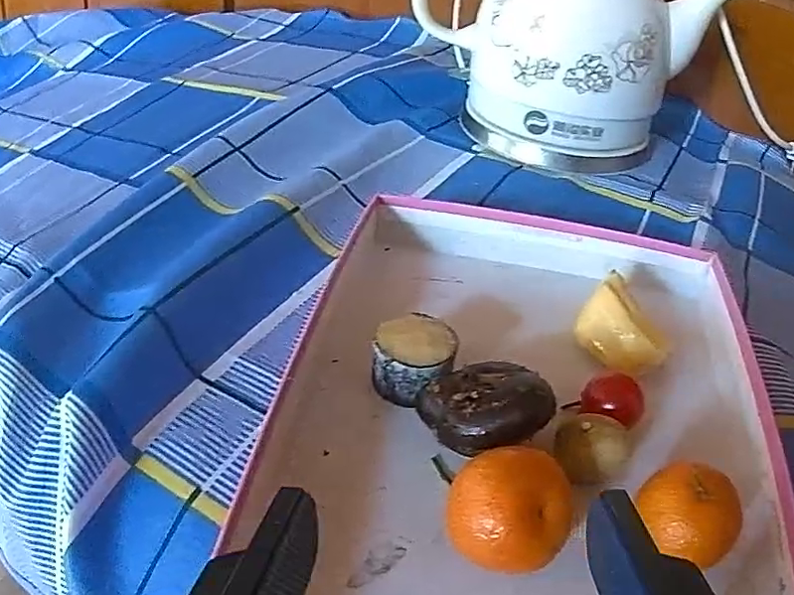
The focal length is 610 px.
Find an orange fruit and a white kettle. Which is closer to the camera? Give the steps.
Orange fruit: pixel (512, 510), depth: about 17.7 cm
White kettle: pixel (572, 39), depth: about 36.6 cm
Depths: 17.7 < 36.6
Closer to the camera: orange fruit
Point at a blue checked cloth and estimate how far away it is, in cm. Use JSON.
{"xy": [76, 245], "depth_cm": 28.8}
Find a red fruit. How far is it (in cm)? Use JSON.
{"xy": [611, 393], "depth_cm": 23.6}
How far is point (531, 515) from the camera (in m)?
0.179
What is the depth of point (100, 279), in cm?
28.3
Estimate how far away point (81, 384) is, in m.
0.210
